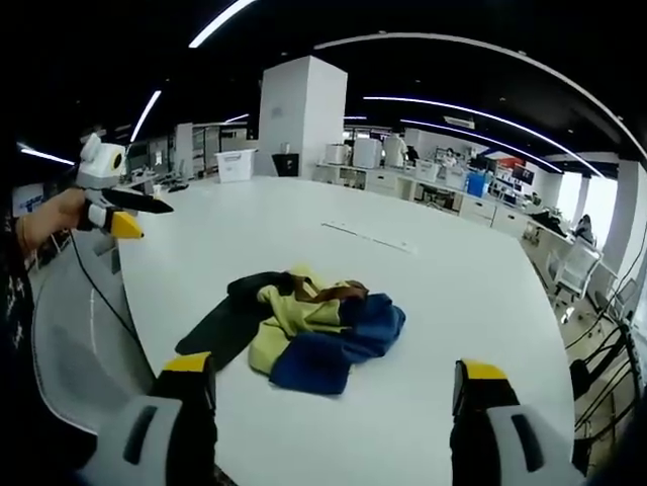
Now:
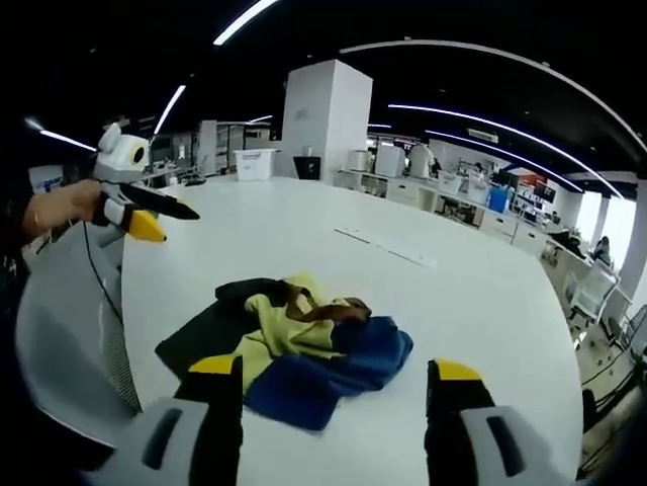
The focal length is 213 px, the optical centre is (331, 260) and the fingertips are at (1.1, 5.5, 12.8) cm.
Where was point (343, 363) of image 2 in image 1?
[351, 334]
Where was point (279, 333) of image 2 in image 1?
[292, 317]
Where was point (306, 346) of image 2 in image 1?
[318, 324]
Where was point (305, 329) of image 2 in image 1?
[316, 309]
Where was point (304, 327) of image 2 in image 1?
[315, 307]
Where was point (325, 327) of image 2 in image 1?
[332, 306]
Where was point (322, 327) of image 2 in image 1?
[330, 306]
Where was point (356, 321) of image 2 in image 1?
[357, 299]
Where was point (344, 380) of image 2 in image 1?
[354, 348]
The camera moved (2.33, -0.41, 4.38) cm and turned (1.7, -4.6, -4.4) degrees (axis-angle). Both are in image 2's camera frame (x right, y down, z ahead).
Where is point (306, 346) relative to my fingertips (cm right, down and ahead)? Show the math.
Same point in image 1: (318, 324)
Lens distortion: small
Corrected for the turn = (318, 324) rotated by (-1.7, 4.6, 4.4) degrees = (330, 330)
Disparity in x = 330 - 306 = 24 px
Pixels from centre = 330 - 331 = -1 px
Depth = (focal length × move right - pixels from centre × move ahead) / disparity = (213 × 2.33 - (-1) × 4.38) / 24 = (496.29 - (-4.38)) / 24 = 500.67 / 24 = 20.9 cm
Right of the camera ≈ -2.6 cm
Down from the camera ≈ 9.0 cm
Offset = (right, down, depth) - fingertips = (-2.6, 9.0, 20.9) - (1.1, 5.5, 12.8) = (-3.7, 3.5, 8.1) cm
Between the fingers? no
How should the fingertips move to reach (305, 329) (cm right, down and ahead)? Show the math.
Same point in image 1: (316, 309)
Lens distortion: small
Corrected for the turn = (316, 309) rotated by (-1.7, 4.6, 4.4) degrees = (329, 315)
Disparity in x = 329 - 305 = 24 px
Pixels from centre = 329 - 331 = -2 px
Depth = (focal length × move right - pixels from centre × move ahead) / disparity = (213 × 2.33 - (-2) × 4.38) / 24 = (496.29 - (-8.76)) / 24 = 505.05 / 24 = 21.0 cm
Right of the camera ≈ -2.7 cm
Down from the camera ≈ 7.1 cm
Offset = (right, down, depth) - fingertips = (-2.7, 7.1, 21.0) - (1.1, 5.5, 12.8) = (-3.8, 1.6, 8.2) cm
Between the fingers? no
